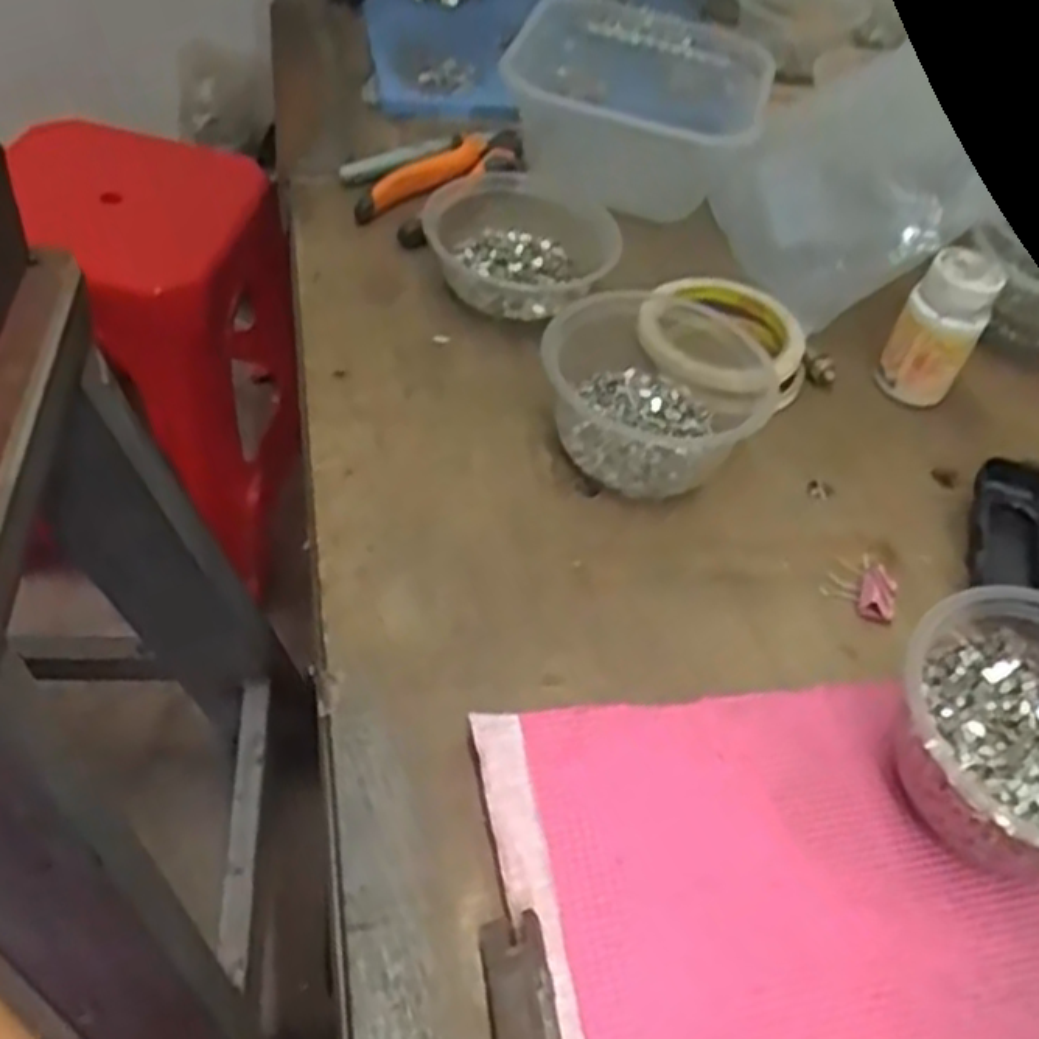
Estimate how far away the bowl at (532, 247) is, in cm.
61.5
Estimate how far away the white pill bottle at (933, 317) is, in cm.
58.8
